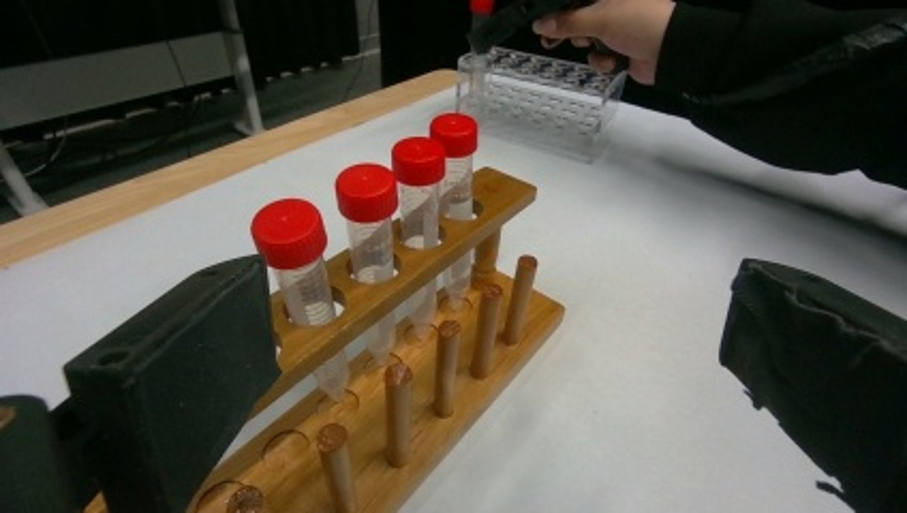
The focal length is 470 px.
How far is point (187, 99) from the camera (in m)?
2.023
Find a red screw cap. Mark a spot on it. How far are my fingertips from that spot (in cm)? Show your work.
Where the fingertips would meet: at (493, 288), depth ≈ 11.4 cm
Red screw cap: at (287, 225), depth ≈ 14.0 cm
Forward = object depth − fingertip depth = 14.0 − 11.4 = 2.6 cm
Right of the fingertips ≈ -5.9 cm
Down from the fingertips ≈ -1.7 cm
Straight-line distance = √(forward² + right² + down²) = √(2.6² + (-5.9)² + (-1.7)²) = 6.7 cm
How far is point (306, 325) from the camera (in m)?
0.166
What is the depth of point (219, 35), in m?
1.589
